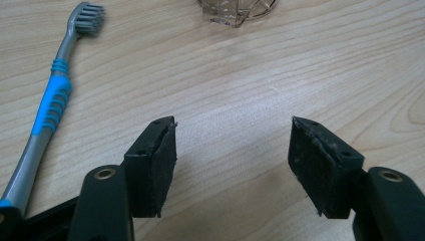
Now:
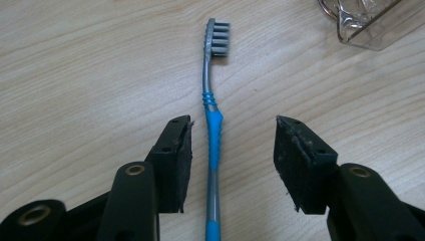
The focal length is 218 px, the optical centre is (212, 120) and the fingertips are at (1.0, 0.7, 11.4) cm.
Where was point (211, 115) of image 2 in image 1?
[53, 79]
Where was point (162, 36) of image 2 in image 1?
[36, 18]
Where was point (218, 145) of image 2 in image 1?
[49, 108]
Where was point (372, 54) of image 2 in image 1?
[243, 40]
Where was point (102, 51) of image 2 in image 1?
out of view
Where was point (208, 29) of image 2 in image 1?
[78, 8]
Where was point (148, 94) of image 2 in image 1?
out of view
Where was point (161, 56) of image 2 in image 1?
[28, 34]
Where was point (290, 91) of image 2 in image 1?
[156, 67]
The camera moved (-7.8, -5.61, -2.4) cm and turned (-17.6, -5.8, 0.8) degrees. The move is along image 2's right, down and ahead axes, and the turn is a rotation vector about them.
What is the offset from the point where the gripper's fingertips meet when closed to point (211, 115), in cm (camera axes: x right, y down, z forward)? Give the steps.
In image 1: (53, 79)
Lens distortion: small
Without the rotation = (53, 79) rotated by (17.6, 5.8, -0.8) degrees = (69, 11)
Disparity in x = 69 − 211 = -142 px
Pixels from centre = 69 − 212 = -143 px
Depth = (focal length × move right − pixels from centre × move ahead) / disparity = (218 × (-7.8) − (-143) × (-2.4)) / (-142) = (-1700.4 − 343.2) / (-142) = -2043.6 / (-142) = 14.4 cm
Right of the camera = (x − centre x) × depth / focal length = (211 − 212) × 14.4 / 218 = -0.1 cm
Down from the camera = (y − centre y) × depth / focal length = (115 − 120) × 14.4 / 218 = -0.3 cm
From the fingertips = (right, down, depth) − fingertips = (-0.1, -0.3, 14.4) − (1.0, 0.7, 11.4) = (-1.1, -1.0, 3.0) cm
Between the fingers? no
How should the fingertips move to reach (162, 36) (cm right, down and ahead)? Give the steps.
In image 1: (36, 18)
Lens distortion: small
Without the rotation = (36, 18) rotated by (17.6, 5.8, -0.8) degrees = (36, -64)
Disparity in x = 36 − 162 = -126 px
Pixels from centre = 36 − 212 = -176 px
Depth = (focal length × move right − pixels from centre × move ahead) / disparity = (218 × (-7.8) − (-176) × (-2.4)) / (-126) = (-1700.4 − 422.4) / (-126) = -2122.8 / (-126) = 16.8 cm
Right of the camera = (x − centre x) × depth / focal length = (162 − 212) × 16.8 / 218 = -3.9 cm
Down from the camera = (y − centre y) × depth / focal length = (36 − 120) × 16.8 / 218 = -6.5 cm
From the fingertips = (right, down, depth) − fingertips = (-3.9, -6.5, 16.8) − (1.0, 0.7, 11.4) = (-4.9, -7.2, 5.4) cm
Between the fingers? no
